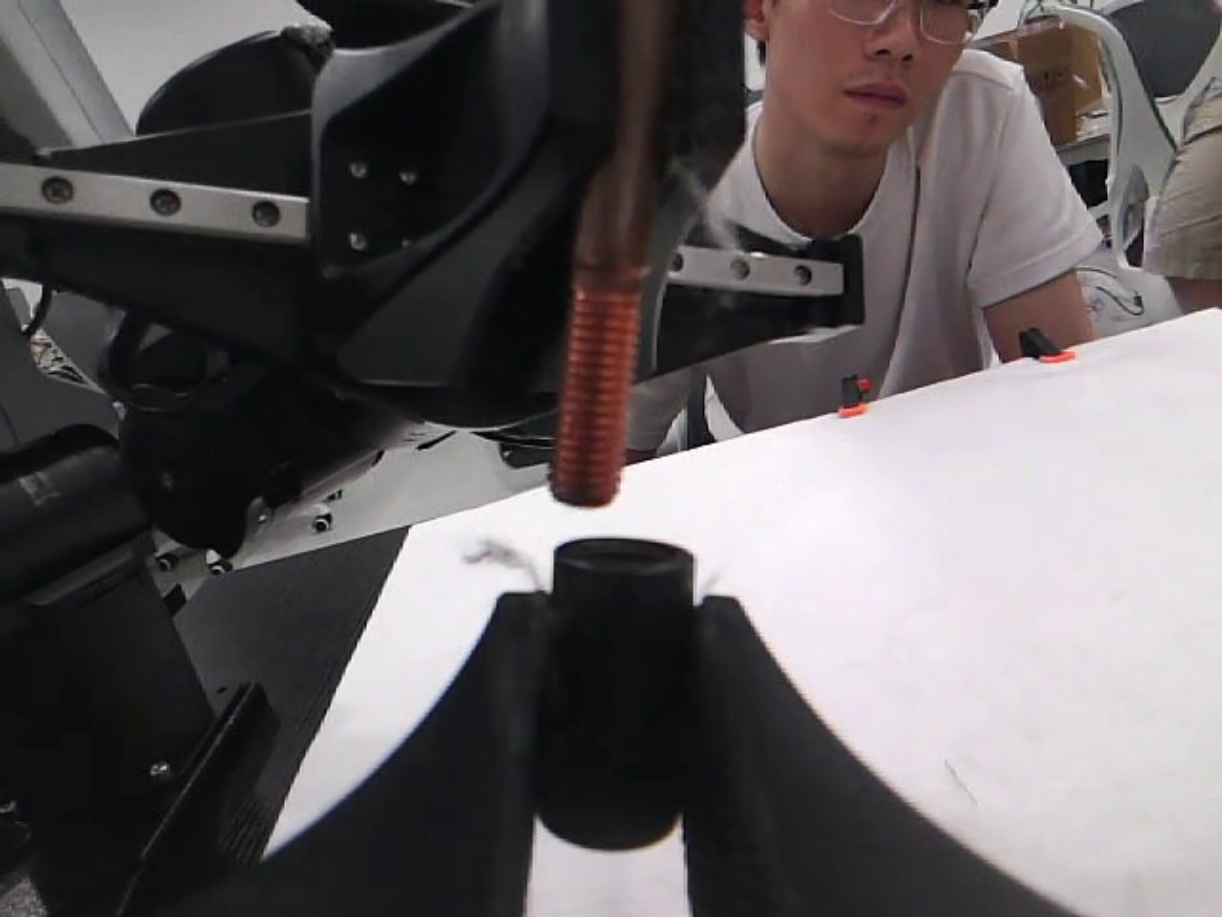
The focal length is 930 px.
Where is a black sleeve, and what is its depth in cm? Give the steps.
Location: (611, 690)
Edges: (610, 851), (626, 540)
Apparent size = √((626 - 610)² + (851 - 540)²) = 311 px
True size ≈ 3.4 cm
Distance from the camera = focal length × true size / apparent size = 930 × 3.4 / 311 = 10.2 cm
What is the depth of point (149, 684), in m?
0.401
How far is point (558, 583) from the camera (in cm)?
10.9
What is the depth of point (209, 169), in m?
0.151
